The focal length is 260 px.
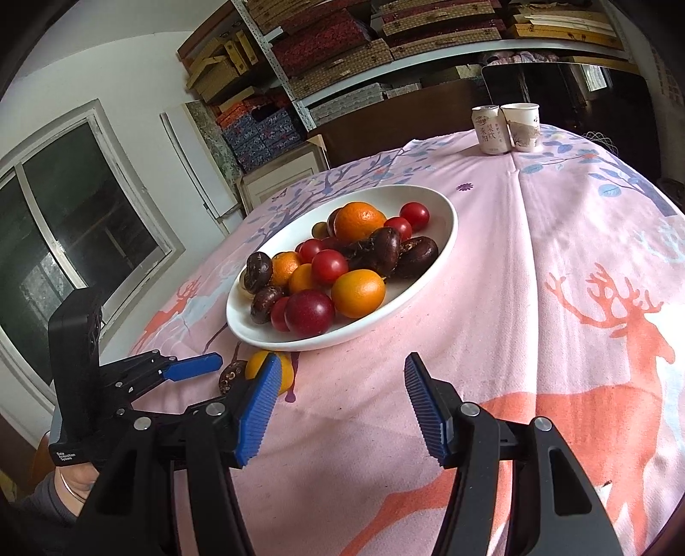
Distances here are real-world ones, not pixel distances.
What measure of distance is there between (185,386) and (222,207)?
1525 mm

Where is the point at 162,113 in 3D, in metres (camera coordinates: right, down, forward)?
(-1.106, -1.079, 1.024)

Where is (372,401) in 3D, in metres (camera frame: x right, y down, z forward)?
(0.017, 0.069, 0.155)

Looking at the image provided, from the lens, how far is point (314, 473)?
0.420 feet

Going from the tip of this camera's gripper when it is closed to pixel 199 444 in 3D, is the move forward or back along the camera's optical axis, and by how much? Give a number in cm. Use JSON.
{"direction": "back", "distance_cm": 7.3}

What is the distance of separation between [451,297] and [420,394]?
0.385 feet

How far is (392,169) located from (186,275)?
4.131 feet

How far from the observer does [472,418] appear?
0.226 ft

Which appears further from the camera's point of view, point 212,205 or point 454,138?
point 212,205

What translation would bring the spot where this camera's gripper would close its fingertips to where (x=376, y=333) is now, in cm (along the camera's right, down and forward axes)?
(2.4, -0.4, 7.2)

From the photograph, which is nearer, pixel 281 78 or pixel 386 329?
pixel 386 329

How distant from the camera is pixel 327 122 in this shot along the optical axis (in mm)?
1185

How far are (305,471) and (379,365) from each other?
0.286ft

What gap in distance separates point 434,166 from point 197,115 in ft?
5.410

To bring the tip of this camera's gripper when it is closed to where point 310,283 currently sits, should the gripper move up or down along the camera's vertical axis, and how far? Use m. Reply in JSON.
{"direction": "up", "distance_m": 0.043}

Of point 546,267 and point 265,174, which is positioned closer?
point 546,267

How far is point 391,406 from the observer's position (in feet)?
0.478

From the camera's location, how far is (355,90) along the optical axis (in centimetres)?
103.2

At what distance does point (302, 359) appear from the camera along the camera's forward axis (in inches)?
8.32

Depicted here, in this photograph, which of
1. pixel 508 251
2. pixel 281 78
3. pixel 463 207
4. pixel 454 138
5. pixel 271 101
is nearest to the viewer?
pixel 508 251

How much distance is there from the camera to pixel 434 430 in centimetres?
7.4

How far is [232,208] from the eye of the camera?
5.085ft

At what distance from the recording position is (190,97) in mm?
1171

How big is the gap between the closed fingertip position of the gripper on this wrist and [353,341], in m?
0.075

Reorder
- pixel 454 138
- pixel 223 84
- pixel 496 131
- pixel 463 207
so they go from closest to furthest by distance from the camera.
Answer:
pixel 463 207 < pixel 496 131 < pixel 454 138 < pixel 223 84

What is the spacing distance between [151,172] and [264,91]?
982 millimetres

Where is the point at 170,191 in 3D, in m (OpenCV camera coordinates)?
(-0.995, -0.569, 1.183)
